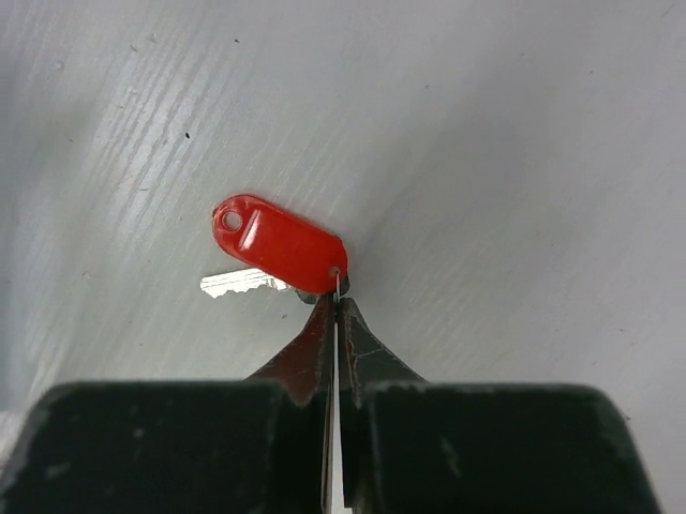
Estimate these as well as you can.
How wide must the gripper open to fit around the red-tagged key seen at (x=272, y=240)?
Roughly 2.2 centimetres
Please tell me how long the red-tagged key seen at (x=272, y=240) is.
Roughly 4.9 centimetres
Find the distance between the red-tagged key seen at (x=272, y=240) and the camera.
Roughly 14.2 centimetres
